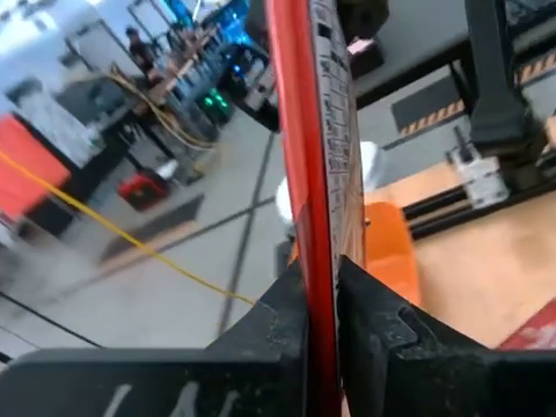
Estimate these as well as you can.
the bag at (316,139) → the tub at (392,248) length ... 57.3 centimeters.
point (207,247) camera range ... 288.2 centimeters.
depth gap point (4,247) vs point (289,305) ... 500.7 centimeters.
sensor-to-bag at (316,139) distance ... 7.3 centimeters.
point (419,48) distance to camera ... 84.1 centimeters.
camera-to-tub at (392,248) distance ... 61.2 centimeters.
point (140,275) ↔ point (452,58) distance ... 303.5 centimeters.
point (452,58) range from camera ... 80.5 centimeters.
